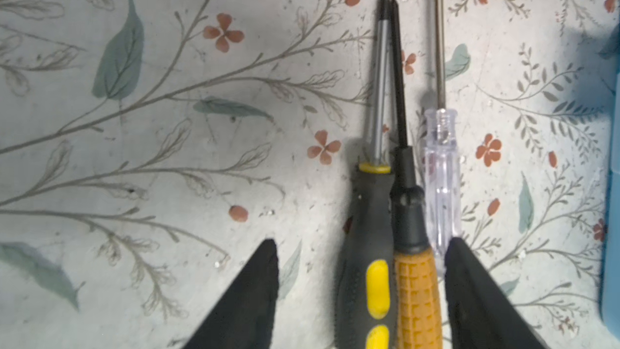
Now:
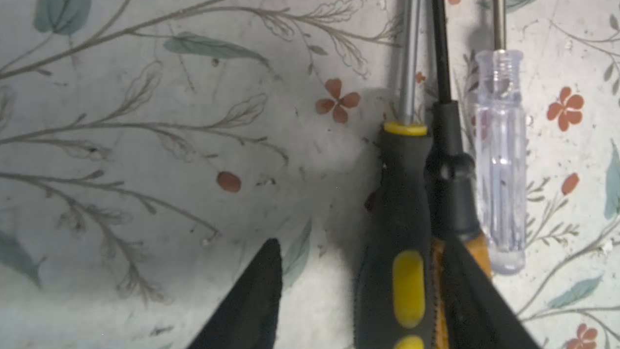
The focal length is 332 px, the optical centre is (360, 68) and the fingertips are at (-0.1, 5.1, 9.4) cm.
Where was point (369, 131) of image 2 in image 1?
[347, 170]
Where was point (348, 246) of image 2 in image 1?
[329, 262]
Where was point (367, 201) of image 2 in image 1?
[344, 225]
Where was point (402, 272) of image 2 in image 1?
[373, 277]
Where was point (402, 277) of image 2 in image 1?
[372, 281]
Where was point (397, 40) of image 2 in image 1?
[369, 101]
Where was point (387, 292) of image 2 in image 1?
[362, 293]
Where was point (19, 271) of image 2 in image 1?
[61, 295]
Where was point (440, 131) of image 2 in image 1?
[400, 169]
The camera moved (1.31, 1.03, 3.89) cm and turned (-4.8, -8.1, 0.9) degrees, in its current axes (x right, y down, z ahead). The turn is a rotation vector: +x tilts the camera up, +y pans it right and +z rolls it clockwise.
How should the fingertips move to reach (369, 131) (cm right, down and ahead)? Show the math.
Same point in image 1: (347, 170)
Lens distortion: small
With the camera's turn undone = (347, 170) rotated by (4.8, 8.1, -0.9) degrees = (395, 140)
Shift in x = 395 - 369 = 26 px
Pixels from centre = 395 - 360 = 35 px
Depth = (focal length * move right - pixels from centre * move ahead) / shift = (332 * 1.31 - 35 * 3.89) / 26 = (434.92 - 136.15) / 26 = 298.77 / 26 = 11.5 cm
Right of the camera: about 0.3 cm
Down from the camera: about 2.0 cm
From the fingertips = (right, down, depth) - fingertips = (0.3, 2.0, 11.5) - (-0.1, 5.1, 9.4) = (0.4, -3.1, 2.1) cm
Between the fingers? no
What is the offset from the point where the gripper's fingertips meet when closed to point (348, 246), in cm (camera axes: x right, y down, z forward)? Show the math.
Same point in image 1: (329, 262)
Lens distortion: small
With the camera's turn undone = (329, 262) rotated by (4.8, 8.1, -0.9) degrees = (379, 226)
Shift in x = 379 - 348 = 31 px
Pixels from centre = 379 - 360 = 19 px
Depth = (focal length * move right - pixels from centre * move ahead) / shift = (332 * 1.31 - 19 * 3.89) / 31 = (434.92 - 73.91) / 31 = 361.01 / 31 = 11.6 cm
Right of the camera: about -0.4 cm
Down from the camera: about 5.8 cm
From the fingertips = (right, down, depth) - fingertips = (-0.4, 5.8, 11.6) - (-0.1, 5.1, 9.4) = (-0.3, 0.7, 2.2) cm
Between the fingers? no
